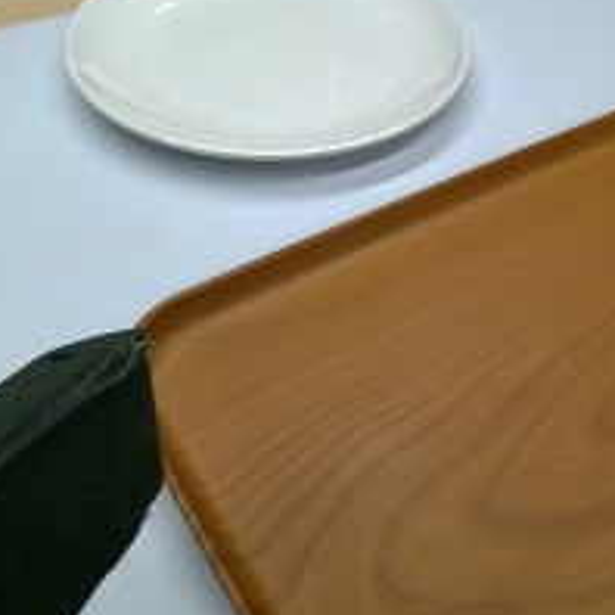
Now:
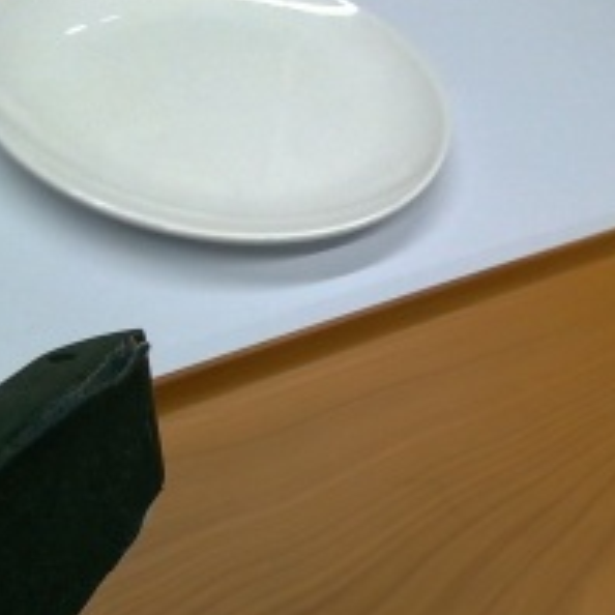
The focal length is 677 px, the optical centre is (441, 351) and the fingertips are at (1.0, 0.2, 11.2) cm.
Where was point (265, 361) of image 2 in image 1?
[335, 244]
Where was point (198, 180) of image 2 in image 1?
[261, 118]
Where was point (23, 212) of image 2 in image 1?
[121, 160]
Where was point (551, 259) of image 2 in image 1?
[572, 139]
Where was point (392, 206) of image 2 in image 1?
[425, 113]
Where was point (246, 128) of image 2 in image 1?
[295, 73]
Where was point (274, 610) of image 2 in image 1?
[360, 425]
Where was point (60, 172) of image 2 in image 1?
[149, 122]
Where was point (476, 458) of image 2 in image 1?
[526, 299]
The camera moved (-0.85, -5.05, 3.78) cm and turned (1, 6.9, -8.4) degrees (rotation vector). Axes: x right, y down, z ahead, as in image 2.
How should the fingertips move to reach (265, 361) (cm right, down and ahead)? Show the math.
Same point in image 1: (335, 244)
Lens distortion: small
Without the rotation = (335, 244) rotated by (-1, -6.9, 8.4) degrees = (267, 233)
Disparity in y = 233 - 361 = -128 px
Pixels from centre = 233 - 351 = -118 px
Depth = (focal length * move down - pixels from centre * move ahead) / disparity = (677 * (-5.05) - (-118) * 3.78) / (-128) = (-3418.85 - (-446.04)) / (-128) = -2972.81 / (-128) = 23.2 cm
Right of the camera = (x - centre x) * depth / focal length = (265 - 441) * 23.2 / 677 = -6.0 cm
Down from the camera = (y - centre y) * depth / focal length = (361 - 351) * 23.2 / 677 = 0.3 cm
From the fingertips = (right, down, depth) - fingertips = (-6.0, 0.3, 23.2) - (1.0, 0.2, 11.2) = (-7.0, 0.1, 12.0) cm
Would the fingertips close on that exact spot? no
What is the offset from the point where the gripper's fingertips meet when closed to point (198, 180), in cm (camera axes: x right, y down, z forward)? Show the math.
Same point in image 1: (261, 118)
Lens distortion: small
Without the rotation = (261, 118) rotated by (-1, -6.9, 8.4) degrees = (209, 92)
Disparity in y = 92 - 180 = -88 px
Pixels from centre = 92 - 351 = -259 px
Depth = (focal length * move down - pixels from centre * move ahead) / disparity = (677 * (-5.05) - (-259) * 3.78) / (-88) = (-3418.85 - (-979.02)) / (-88) = -2439.83 / (-88) = 27.7 cm
Right of the camera = (x - centre x) * depth / focal length = (198 - 441) * 27.7 / 677 = -9.9 cm
Down from the camera = (y - centre y) * depth / focal length = (180 - 351) * 27.7 / 677 = -7.0 cm
From the fingertips = (right, down, depth) - fingertips = (-9.9, -7.0, 27.7) - (1.0, 0.2, 11.2) = (-10.9, -7.2, 16.5) cm
Would the fingertips close on that exact spot? no
